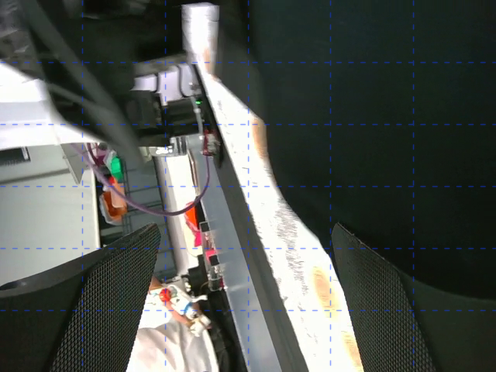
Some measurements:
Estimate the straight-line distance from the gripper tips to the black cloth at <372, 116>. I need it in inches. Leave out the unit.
3.0

